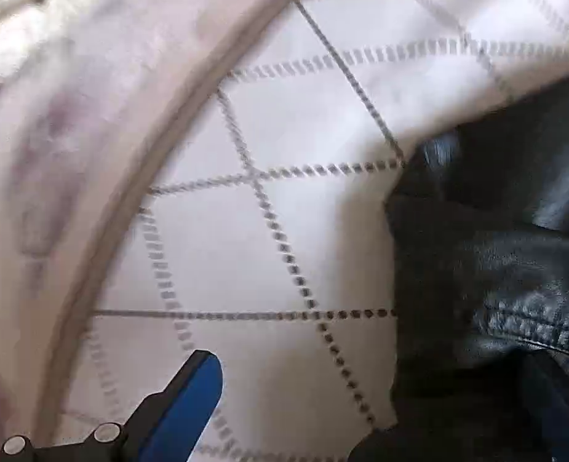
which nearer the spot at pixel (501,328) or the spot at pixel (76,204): The spot at pixel (501,328).
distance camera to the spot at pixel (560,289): 3.4 in.
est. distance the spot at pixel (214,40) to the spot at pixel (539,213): 7.8 in.
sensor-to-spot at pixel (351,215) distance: 5.8 in.
